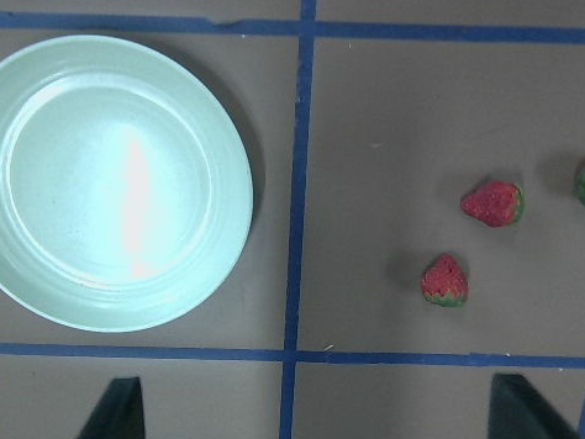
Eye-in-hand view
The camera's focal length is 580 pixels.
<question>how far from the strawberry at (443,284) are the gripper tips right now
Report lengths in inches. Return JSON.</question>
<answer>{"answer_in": 10.1}</answer>
